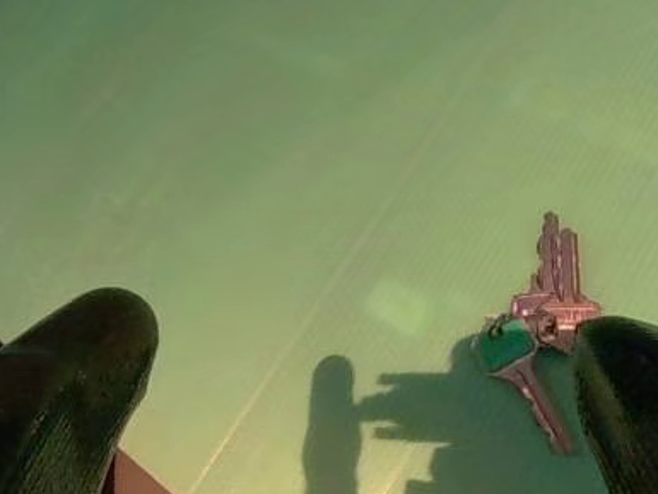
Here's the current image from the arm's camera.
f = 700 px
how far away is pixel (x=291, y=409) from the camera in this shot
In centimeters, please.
23.5 centimeters
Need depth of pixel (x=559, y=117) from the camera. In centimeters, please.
25.3 centimeters
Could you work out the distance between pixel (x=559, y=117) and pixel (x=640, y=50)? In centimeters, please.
3.8 centimeters
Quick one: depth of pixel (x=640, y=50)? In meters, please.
0.255 meters
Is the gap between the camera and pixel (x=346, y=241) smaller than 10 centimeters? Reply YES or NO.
NO
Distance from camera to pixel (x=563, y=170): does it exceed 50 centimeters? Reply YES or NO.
NO
